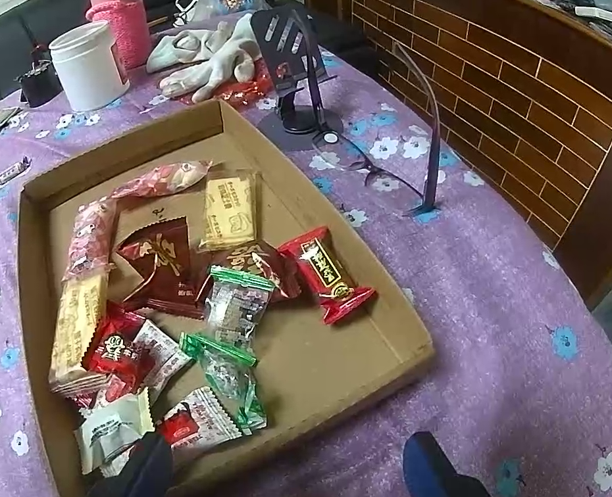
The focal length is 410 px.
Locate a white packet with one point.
(111,428)
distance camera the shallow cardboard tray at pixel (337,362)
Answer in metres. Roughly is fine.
0.23 meters
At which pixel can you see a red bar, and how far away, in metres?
(330,277), 0.24 meters
